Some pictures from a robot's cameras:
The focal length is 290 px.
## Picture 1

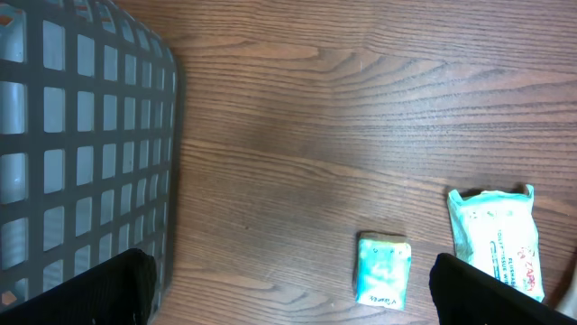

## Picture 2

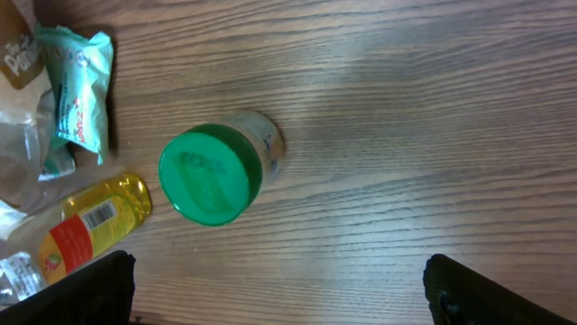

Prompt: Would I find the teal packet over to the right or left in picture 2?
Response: left

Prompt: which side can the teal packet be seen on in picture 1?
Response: right

